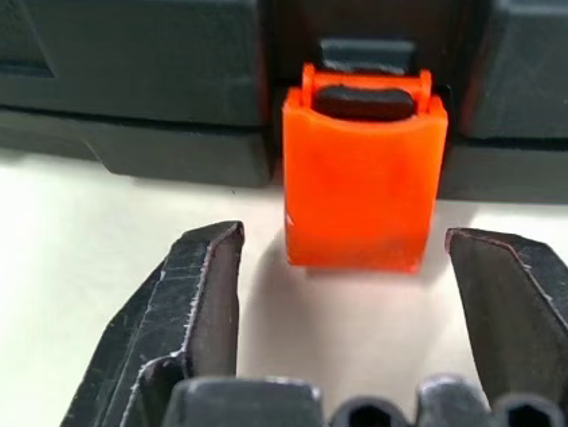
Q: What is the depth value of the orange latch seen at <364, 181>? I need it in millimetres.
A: 94
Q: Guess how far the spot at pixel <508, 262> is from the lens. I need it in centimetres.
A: 8.7
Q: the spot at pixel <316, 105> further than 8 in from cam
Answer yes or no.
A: No
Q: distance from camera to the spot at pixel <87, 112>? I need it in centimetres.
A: 10.5
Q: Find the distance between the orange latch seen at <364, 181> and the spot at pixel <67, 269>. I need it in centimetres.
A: 7.5
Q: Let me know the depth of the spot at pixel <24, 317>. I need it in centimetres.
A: 12.1
